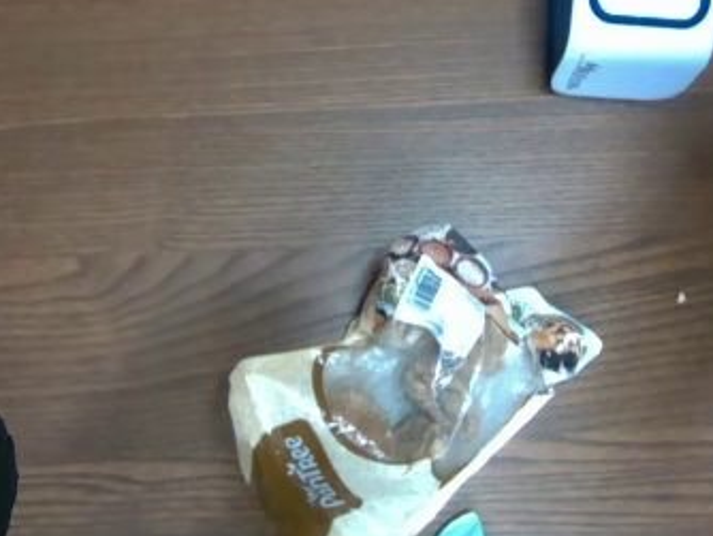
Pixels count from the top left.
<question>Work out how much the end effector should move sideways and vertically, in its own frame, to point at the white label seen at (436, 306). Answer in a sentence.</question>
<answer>It's 3.7 centimetres right and 14.3 centimetres down.</answer>
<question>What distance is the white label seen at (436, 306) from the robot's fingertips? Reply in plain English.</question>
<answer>Distance from the fingertips to the white label seen at (436, 306): 29.2 centimetres.</answer>
